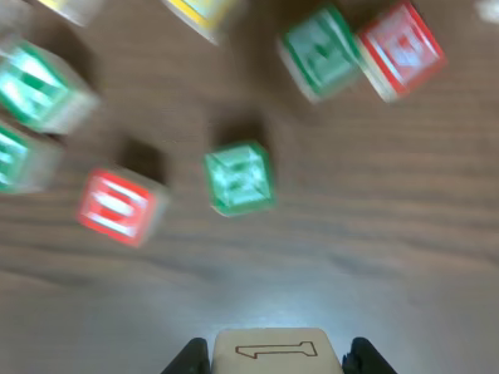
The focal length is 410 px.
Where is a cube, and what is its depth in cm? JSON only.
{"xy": [401, 50], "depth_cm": 19.2}
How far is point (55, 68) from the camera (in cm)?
19.5
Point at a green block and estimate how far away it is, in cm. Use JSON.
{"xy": [236, 166], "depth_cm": 20.1}
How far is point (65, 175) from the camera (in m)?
0.232
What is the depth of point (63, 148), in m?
0.230
